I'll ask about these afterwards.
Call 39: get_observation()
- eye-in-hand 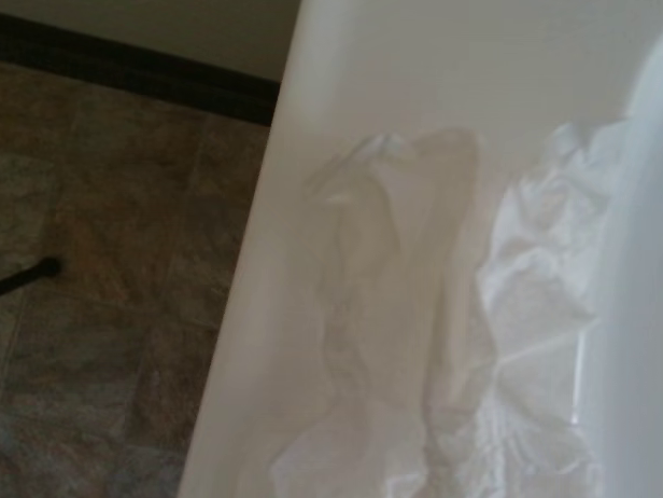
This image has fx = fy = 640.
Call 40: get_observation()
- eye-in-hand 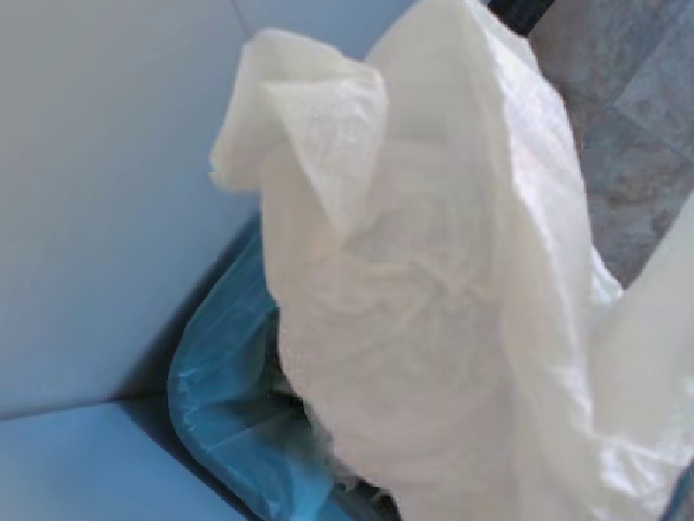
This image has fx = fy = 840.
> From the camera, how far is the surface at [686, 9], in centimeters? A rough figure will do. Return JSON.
{"result_cm": 109}
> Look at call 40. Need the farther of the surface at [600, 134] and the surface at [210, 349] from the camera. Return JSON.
{"result": "surface at [600, 134]"}
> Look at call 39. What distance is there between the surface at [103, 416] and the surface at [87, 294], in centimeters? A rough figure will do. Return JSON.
{"result_cm": 21}
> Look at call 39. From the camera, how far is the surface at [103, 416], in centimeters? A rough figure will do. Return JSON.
{"result_cm": 110}
